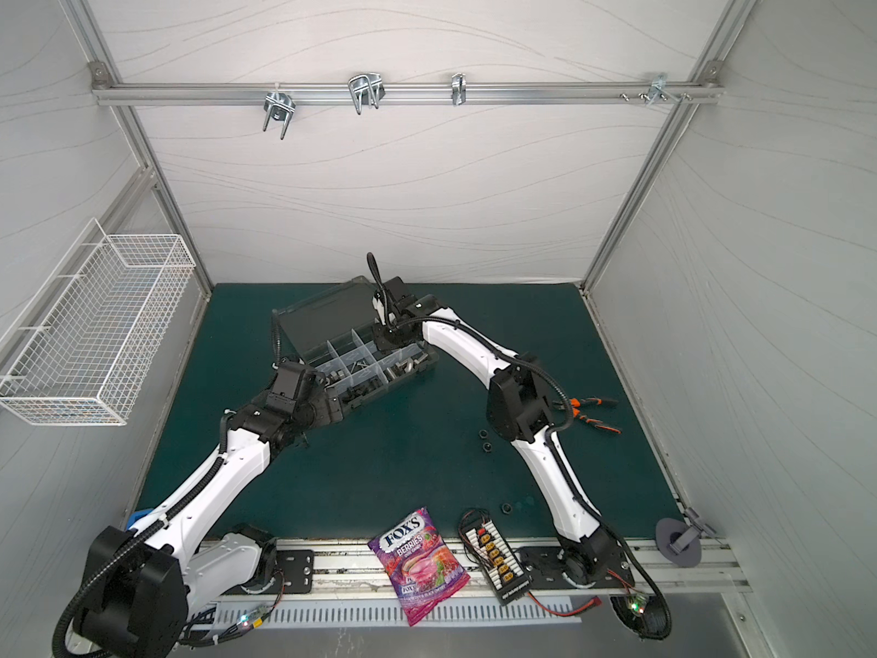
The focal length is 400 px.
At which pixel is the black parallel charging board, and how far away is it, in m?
(478, 535), 0.778 m
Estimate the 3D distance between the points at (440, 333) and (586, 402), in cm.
49.2
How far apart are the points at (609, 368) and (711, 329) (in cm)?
28.0
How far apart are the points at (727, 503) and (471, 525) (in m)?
0.50
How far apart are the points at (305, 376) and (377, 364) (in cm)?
35.4
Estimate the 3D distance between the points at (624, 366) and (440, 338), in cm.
69.9
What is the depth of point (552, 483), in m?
0.65
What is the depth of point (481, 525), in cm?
79.1
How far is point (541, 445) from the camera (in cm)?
65.3
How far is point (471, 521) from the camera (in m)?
0.80
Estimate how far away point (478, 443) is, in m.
0.92
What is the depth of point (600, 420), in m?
0.95
